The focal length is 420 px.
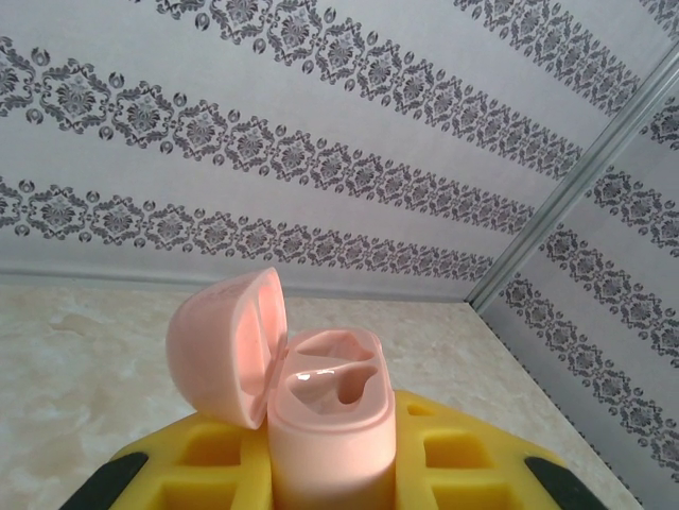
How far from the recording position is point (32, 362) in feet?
1.27

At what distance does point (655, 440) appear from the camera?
0.68 meters

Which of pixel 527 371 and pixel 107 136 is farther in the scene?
pixel 527 371

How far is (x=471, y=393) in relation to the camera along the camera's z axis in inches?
25.87

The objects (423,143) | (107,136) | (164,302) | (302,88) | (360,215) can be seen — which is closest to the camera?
(107,136)

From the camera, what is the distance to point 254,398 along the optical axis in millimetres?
69

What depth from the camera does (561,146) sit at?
0.74m

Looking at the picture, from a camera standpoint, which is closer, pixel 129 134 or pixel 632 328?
pixel 129 134

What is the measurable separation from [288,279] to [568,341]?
0.56 meters

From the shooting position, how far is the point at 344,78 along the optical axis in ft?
1.60

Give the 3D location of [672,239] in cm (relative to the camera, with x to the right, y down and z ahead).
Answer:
(56.3, -3.1, 68.3)

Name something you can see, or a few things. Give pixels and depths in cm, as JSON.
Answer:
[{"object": "pink charging case", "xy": [331, 420], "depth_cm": 6.1}]

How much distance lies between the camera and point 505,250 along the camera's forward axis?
89.5 cm

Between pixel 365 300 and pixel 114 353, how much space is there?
1.358 feet

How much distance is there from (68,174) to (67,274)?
0.13 meters

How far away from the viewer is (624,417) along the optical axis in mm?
714

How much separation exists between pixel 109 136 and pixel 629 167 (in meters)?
0.82

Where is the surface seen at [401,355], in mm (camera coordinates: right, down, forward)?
(108, 151, 654)
